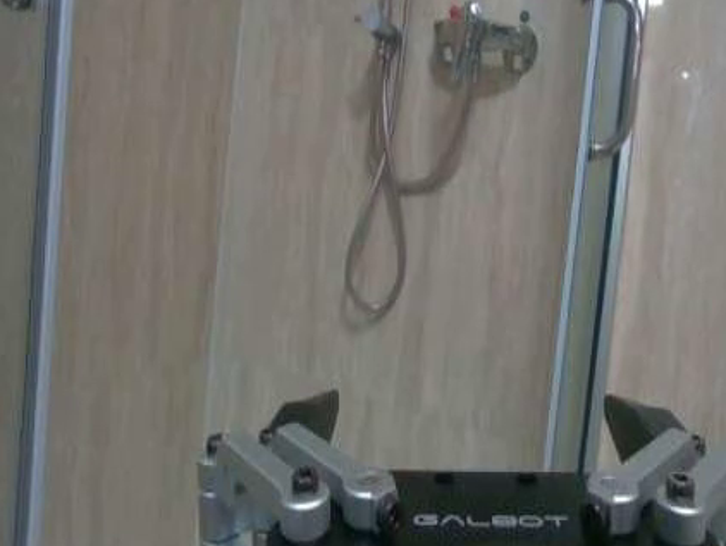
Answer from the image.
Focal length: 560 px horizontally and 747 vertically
Prompt: Check: pixel (114,533) nearer than 200 cm to camera?
A: No
B: Yes
Response: B

Prompt: depth of pixel (351,355)
A: 204.2 cm
B: 121.9 cm
Response: B

Prompt: Find the distance between pixel (367,21) and the camera.
A: 440.1 cm
B: 216.8 cm
C: 106.8 cm
D: 893.3 cm
Response: C

